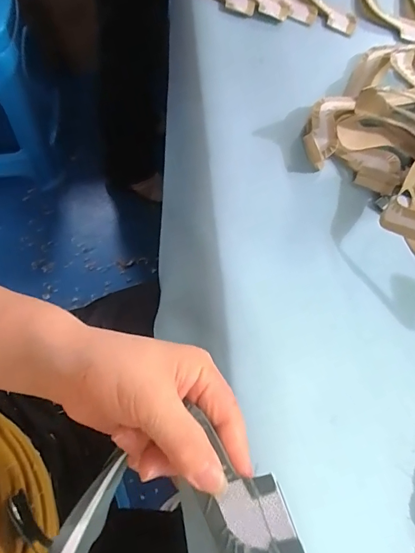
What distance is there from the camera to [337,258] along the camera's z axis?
0.388 meters

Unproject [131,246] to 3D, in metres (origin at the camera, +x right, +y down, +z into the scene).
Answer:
(-0.233, -0.091, 1.229)

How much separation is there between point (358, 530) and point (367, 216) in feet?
0.894

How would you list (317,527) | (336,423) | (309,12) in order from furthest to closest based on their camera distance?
(309,12)
(336,423)
(317,527)

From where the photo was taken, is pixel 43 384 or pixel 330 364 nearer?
pixel 43 384

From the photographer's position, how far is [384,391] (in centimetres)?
34.1

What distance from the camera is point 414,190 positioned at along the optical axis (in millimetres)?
418

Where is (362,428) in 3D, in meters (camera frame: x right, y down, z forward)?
(0.118, 0.117, 0.326)

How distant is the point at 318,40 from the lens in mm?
539

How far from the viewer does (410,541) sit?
0.963 ft

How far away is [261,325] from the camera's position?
1.155ft

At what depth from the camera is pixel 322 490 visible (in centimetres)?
30.5

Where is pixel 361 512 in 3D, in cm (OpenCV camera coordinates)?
(10.8, 16.8, 30.1)

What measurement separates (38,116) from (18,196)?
520mm

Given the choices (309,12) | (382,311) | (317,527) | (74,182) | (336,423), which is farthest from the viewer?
(74,182)

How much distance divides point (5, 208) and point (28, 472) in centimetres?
102.0

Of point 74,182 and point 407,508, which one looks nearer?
point 407,508

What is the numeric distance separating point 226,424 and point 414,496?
18.8 centimetres

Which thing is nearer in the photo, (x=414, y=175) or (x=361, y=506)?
(x=361, y=506)

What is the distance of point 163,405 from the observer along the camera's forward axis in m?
0.195

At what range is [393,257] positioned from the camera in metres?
0.399

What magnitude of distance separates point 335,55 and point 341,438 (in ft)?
1.491

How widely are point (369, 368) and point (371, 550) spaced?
0.417ft
